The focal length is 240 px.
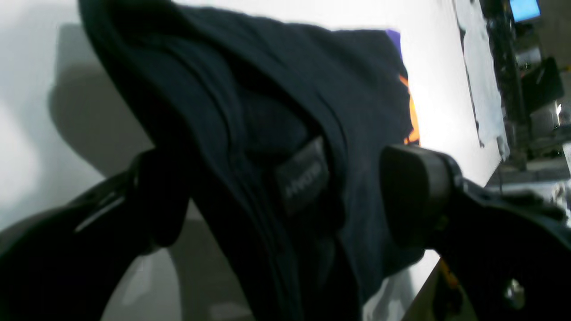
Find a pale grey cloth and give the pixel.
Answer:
(484,88)

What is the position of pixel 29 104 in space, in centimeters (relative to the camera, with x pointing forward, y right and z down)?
(7.8, -8.6, -1.9)

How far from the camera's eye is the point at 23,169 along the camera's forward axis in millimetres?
77

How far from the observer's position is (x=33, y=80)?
0.08m

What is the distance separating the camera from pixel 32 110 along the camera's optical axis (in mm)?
79

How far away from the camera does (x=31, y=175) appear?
7.8cm

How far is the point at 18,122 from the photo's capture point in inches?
3.02

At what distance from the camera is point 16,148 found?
3.01 inches

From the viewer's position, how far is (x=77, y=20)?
0.09 meters

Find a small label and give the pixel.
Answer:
(304,178)

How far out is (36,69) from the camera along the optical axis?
80 millimetres

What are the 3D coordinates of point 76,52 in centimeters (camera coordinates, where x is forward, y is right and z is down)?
(8.6, -7.7, -4.0)
